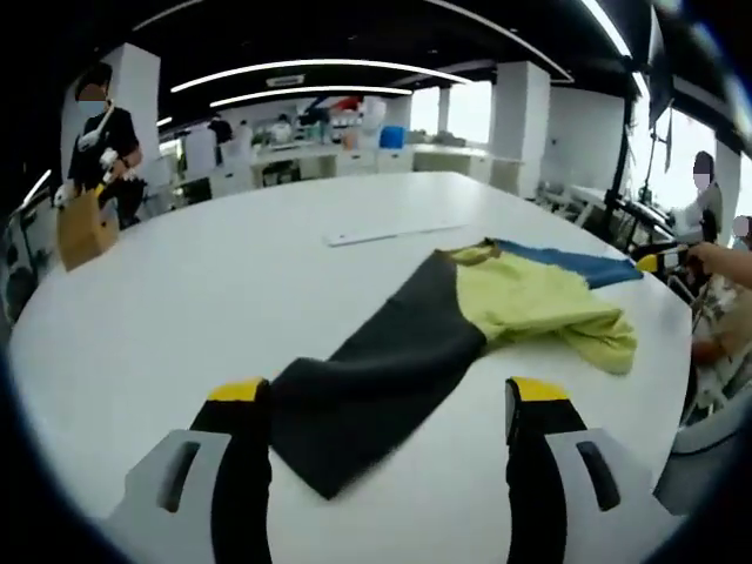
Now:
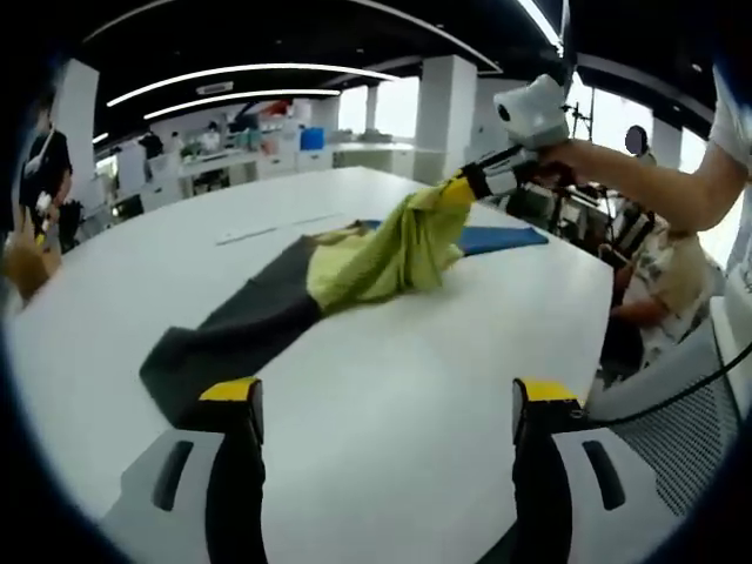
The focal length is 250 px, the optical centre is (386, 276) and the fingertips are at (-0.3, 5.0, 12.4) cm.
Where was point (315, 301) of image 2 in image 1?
[484, 336]
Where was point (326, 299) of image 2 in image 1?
[494, 334]
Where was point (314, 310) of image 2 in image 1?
[479, 347]
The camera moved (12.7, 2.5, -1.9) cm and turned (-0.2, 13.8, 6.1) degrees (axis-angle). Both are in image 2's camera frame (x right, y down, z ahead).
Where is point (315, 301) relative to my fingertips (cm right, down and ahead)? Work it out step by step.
Same point in image 1: (484, 336)
Lens distortion: too large to triangulate
Depth by eye ≈ 27.4 cm
Right of the camera ≈ -8.0 cm
Down from the camera ≈ 2.8 cm
From the fingertips = (right, down, depth) − fingertips = (-8.0, 2.8, 27.4) − (-0.3, 5.0, 12.4) = (-7.7, -2.2, 15.0) cm
Would closing now pinch that exact spot? no
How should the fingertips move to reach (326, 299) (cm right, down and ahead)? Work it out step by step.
Same point in image 1: (494, 334)
Lens distortion: too large to triangulate
Depth by eye ≈ 27.8 cm
Right of the camera ≈ -6.9 cm
Down from the camera ≈ 2.6 cm
From the fingertips = (right, down, depth) − fingertips = (-6.9, 2.6, 27.8) − (-0.3, 5.0, 12.4) = (-6.6, -2.4, 15.4) cm
Would closing now pinch that exact spot? no
